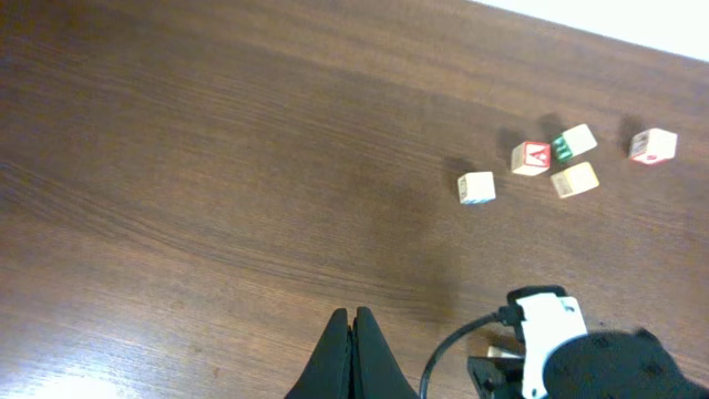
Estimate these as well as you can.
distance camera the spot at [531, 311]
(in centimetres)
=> 27cm
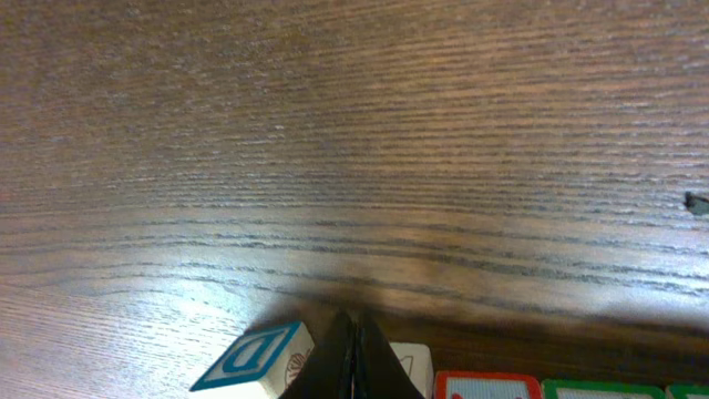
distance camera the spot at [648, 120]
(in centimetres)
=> 8cm
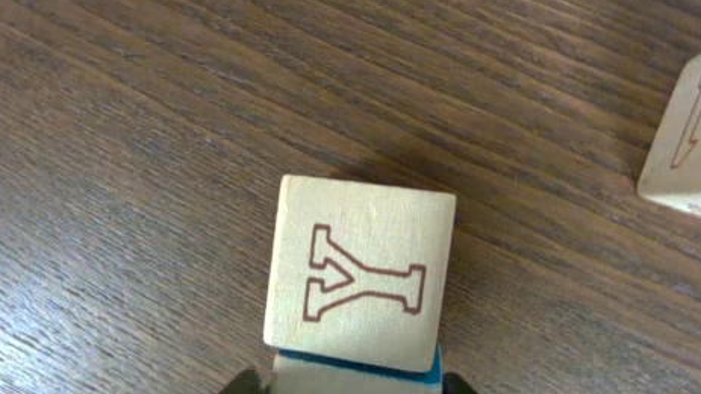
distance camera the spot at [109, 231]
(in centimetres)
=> 12cm
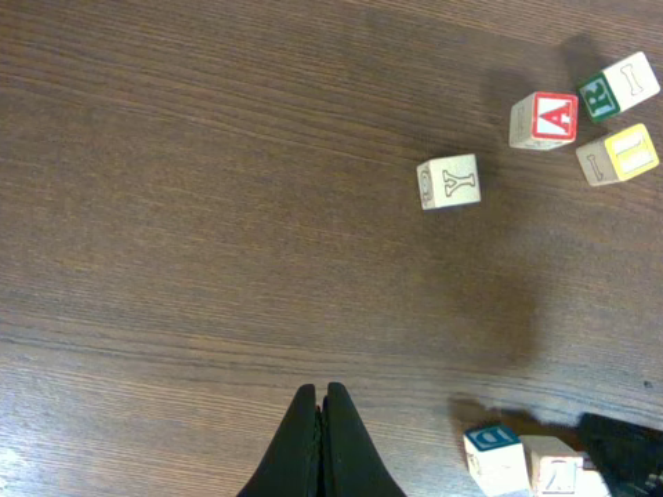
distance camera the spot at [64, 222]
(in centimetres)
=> 29cm
